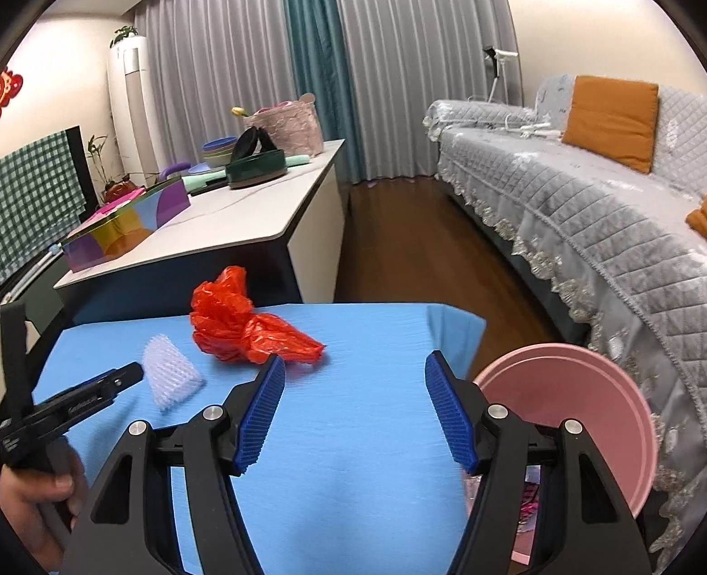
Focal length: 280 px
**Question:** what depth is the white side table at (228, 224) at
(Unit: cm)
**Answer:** approx. 33 cm

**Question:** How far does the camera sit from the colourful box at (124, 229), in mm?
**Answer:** approx. 331 mm

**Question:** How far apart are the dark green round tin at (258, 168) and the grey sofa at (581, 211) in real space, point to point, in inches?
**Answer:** approx. 26 in

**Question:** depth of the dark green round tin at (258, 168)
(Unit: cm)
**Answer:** approx. 52 cm

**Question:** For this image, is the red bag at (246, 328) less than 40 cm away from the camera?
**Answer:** yes

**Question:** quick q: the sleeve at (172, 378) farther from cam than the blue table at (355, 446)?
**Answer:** yes

